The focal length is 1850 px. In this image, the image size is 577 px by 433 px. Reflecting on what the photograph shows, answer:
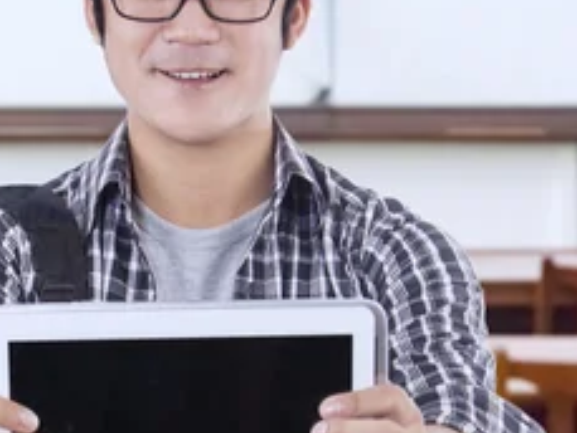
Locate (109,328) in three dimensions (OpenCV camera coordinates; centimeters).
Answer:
(-10, 6, 107)

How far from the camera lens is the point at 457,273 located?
1.24 m

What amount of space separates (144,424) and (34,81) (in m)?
5.86

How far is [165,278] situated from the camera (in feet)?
4.18

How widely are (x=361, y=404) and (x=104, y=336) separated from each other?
0.15 m

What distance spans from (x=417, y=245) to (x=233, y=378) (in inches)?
8.5

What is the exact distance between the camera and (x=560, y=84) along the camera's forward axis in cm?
681

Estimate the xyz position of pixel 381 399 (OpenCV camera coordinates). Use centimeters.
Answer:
(5, 11, 107)

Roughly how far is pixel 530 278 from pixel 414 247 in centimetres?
385

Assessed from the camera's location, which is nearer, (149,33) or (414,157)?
(149,33)

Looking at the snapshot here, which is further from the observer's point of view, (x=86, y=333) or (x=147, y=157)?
(x=147, y=157)

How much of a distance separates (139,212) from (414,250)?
0.19 metres

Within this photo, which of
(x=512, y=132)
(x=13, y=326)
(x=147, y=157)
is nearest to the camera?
(x=13, y=326)

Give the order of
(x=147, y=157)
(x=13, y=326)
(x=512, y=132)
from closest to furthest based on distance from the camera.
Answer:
(x=13, y=326) < (x=147, y=157) < (x=512, y=132)

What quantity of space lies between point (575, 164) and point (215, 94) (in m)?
5.76

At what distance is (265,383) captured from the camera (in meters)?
1.08

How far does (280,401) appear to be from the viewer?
1.08m

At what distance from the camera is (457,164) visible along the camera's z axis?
22.7ft

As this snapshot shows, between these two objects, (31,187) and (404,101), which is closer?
(31,187)

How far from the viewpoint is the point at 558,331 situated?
5111mm

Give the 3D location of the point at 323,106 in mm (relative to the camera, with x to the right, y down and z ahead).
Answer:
(130, -402, 6787)

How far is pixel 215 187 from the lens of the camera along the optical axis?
1278mm

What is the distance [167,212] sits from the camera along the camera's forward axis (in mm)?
1286
